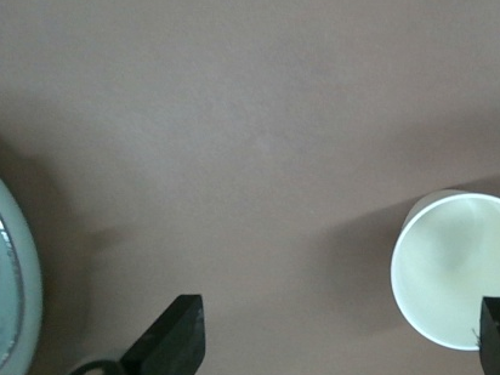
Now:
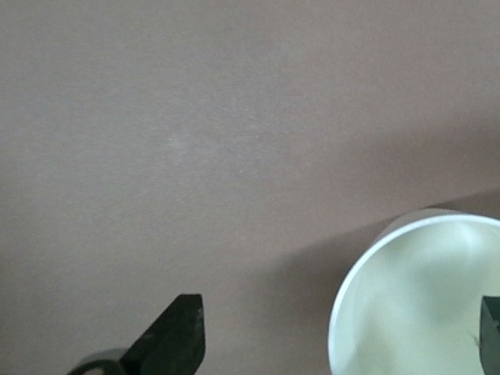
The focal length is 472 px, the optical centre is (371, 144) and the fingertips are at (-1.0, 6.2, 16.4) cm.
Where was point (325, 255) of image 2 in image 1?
[371, 224]
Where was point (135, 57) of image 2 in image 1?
[231, 82]
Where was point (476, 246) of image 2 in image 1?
[479, 216]
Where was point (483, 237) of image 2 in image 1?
[485, 209]
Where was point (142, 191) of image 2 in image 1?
[237, 179]
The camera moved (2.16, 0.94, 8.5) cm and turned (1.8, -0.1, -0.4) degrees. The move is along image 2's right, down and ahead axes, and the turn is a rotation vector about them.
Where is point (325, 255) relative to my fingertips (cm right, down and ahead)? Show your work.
Same point in image 1: (371, 224)
Lens distortion: small
With the camera's turn undone = (371, 224) rotated by (-1.8, 0.1, 0.4) degrees = (371, 239)
Shift in x = 371 - 325 = 46 px
Pixels from centre = 371 - 371 = 0 px
Depth = (focal length · move right - pixels from centre · move ahead) / shift = (472 · 2.16 - 0 · 8.5) / 46 = (1019.52 - 0) / 46 = 1019.52 / 46 = 22.2 cm
Right of the camera = (x - centre x) · depth / focal length = (325 - 371) · 22.2 / 472 = -2.2 cm
Down from the camera = (y - centre y) · depth / focal length = (255 - 144) · 22.2 / 472 = 5.2 cm
Offset = (right, down, depth) - fingertips = (-2.2, 5.2, 22.2) - (-1.0, 6.2, 16.4) = (-1.2, -1.0, 5.8) cm
Would the fingertips close on that exact spot? no
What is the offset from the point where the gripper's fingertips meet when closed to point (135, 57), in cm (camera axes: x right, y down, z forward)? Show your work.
Same point in image 1: (231, 82)
Lens distortion: small
With the camera's turn undone = (231, 82) rotated by (-1.8, 0.1, 0.4) degrees = (233, 96)
Shift in x = 233 - 135 = 98 px
Pixels from centre = 233 - 371 = -138 px
Depth = (focal length · move right - pixels from centre · move ahead) / shift = (472 · 2.16 - (-138) · 8.5) / 98 = (1019.52 - (-1173)) / 98 = 2192.52 / 98 = 22.4 cm
Right of the camera ≈ -11.4 cm
Down from the camera ≈ -4.2 cm
Offset = (right, down, depth) - fingertips = (-11.4, -4.2, 22.4) - (-1.0, 6.2, 16.4) = (-10.4, -10.4, 6.0) cm
Would the fingertips close on that exact spot? no
